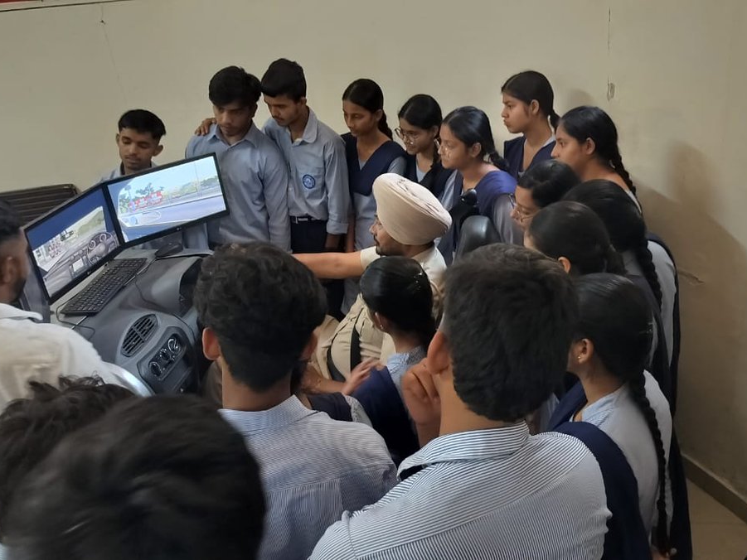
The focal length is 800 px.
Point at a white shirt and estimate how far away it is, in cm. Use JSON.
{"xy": [21, 359], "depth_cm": 206.7}
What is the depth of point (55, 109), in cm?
490.2
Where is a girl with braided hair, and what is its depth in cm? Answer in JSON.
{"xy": [633, 244], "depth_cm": 251.4}
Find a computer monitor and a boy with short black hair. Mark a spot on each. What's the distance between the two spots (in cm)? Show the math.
Computer monitor: at (167, 199), depth ≈ 331.4 cm
Boy with short black hair: at (243, 167), depth ≈ 364.1 cm
Offset in the image plane ≈ 29.5 cm
Depth offset = 364.1 − 331.4 = 32.7 cm
Distance = √(offset in the image plane² + depth offset²) = √(29.5² + 32.7²) = 44.0 cm
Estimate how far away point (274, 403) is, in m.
1.76
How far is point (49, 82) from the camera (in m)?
4.82
